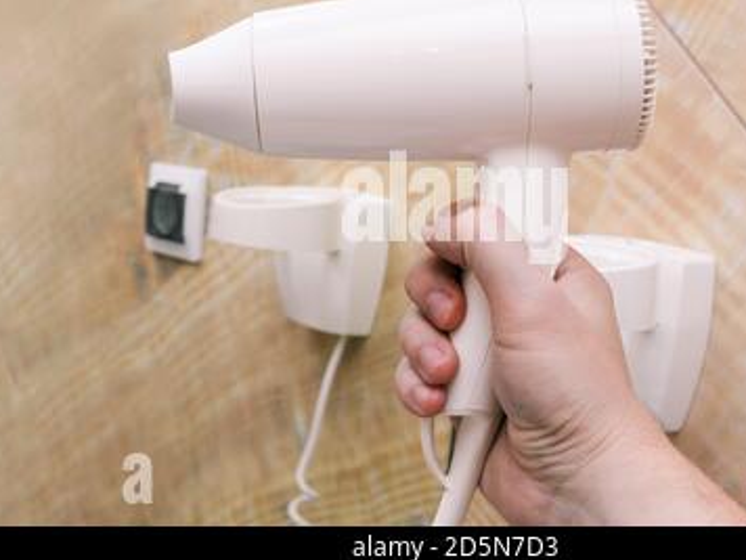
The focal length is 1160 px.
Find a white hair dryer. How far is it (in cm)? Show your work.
Pixel: (439, 110)
Endpoints: (170, 59), (635, 143)
Size in pixels = √((635 − 170)² + (143 − 59)²) = 473 px
True size ≈ 19.1 cm
Distance = focal length × true size ÷ size in pixels = 1160 × 19.1 ÷ 473 = 46.8 cm
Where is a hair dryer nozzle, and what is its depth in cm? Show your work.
Pixel: (216, 87)
Endpoints: (214, 36), (221, 139)
Size in pixels = √((221 − 214)² + (139 − 36)²) = 103 px
True size ≈ 4.2 cm
Distance = focal length × true size ÷ size in pixels = 1160 × 4.2 ÷ 103 = 47.3 cm
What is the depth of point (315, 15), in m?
0.47
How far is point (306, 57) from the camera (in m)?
0.47
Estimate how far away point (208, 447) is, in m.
0.70
